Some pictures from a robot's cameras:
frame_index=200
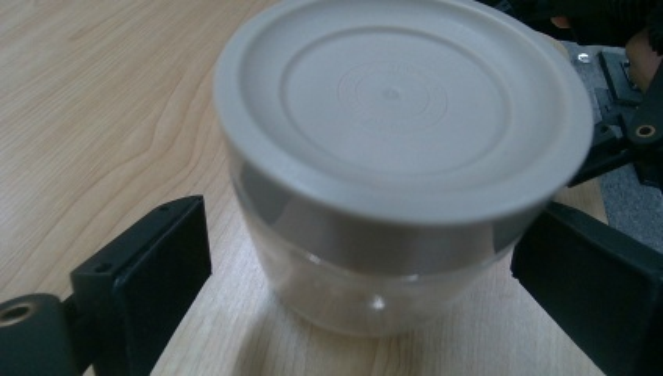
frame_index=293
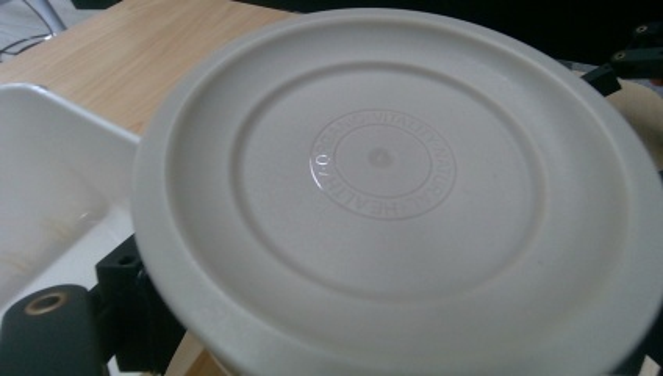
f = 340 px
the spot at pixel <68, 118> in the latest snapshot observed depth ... 15.7 cm
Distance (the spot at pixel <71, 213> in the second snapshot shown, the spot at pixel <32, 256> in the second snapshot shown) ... 3.1 cm
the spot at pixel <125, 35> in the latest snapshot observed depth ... 37.9 cm
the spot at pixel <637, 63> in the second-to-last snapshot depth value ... 14.1 cm
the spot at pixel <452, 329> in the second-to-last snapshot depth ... 12.5 cm
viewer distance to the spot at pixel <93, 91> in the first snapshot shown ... 19.9 cm
